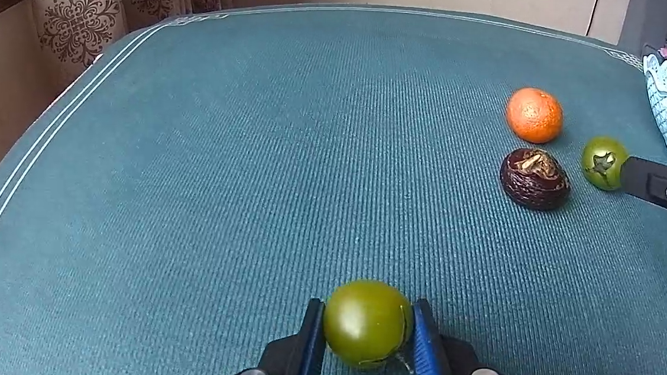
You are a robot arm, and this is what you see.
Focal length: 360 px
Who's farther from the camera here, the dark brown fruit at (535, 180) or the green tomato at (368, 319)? It's the dark brown fruit.
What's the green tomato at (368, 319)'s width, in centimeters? My estimate is 2.8 cm.
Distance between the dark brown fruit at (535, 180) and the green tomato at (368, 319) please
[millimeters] My estimate is 123 mm.
